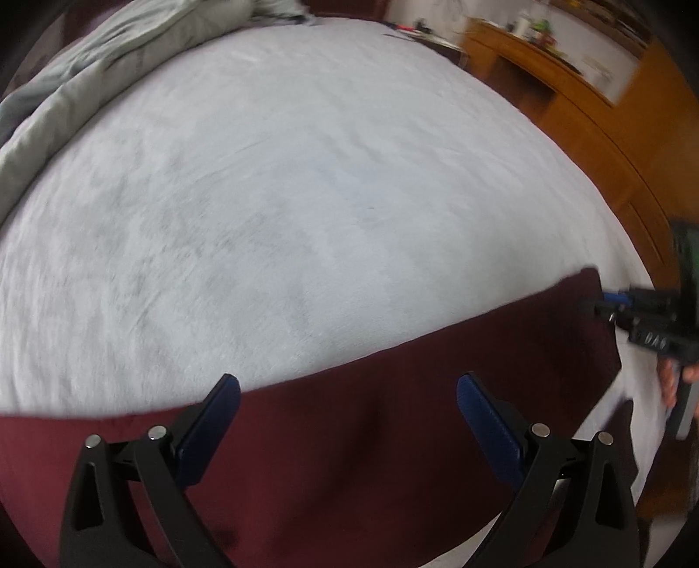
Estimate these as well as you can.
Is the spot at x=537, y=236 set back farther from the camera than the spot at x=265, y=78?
No

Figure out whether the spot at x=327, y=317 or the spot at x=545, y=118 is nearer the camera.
The spot at x=327, y=317

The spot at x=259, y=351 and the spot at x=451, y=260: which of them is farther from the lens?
The spot at x=451, y=260

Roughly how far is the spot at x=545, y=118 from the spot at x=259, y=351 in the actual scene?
Approximately 178cm

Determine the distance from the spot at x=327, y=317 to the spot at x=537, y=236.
Approximately 21cm

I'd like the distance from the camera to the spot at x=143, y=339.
Approximately 13cm

